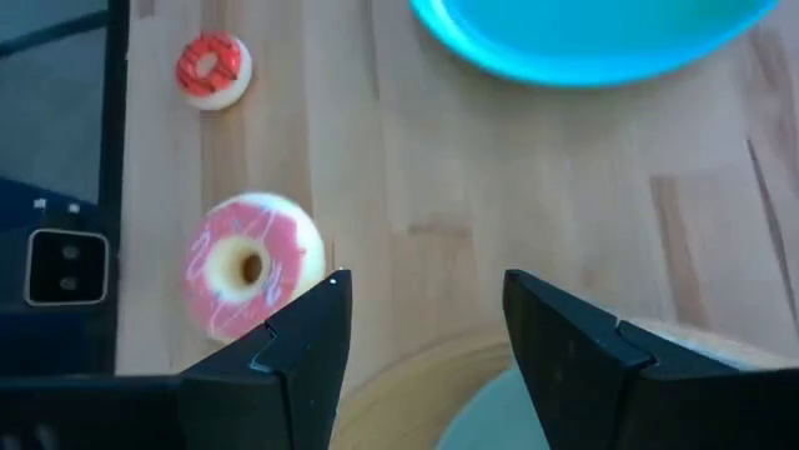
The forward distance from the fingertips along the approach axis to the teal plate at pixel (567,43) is 134 millimetres.
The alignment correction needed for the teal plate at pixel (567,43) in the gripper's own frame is 78 millimetres to the right and 70 millimetres up.
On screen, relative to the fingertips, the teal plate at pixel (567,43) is higher.
